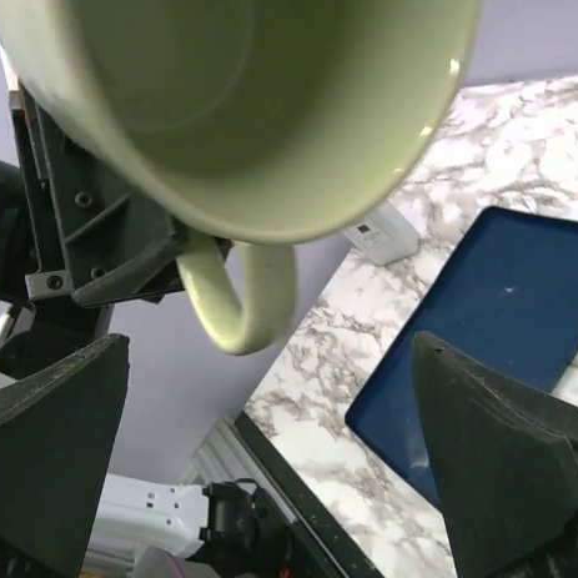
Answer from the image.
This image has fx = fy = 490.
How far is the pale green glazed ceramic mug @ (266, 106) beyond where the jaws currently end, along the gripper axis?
47 millimetres
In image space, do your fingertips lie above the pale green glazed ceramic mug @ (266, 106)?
no
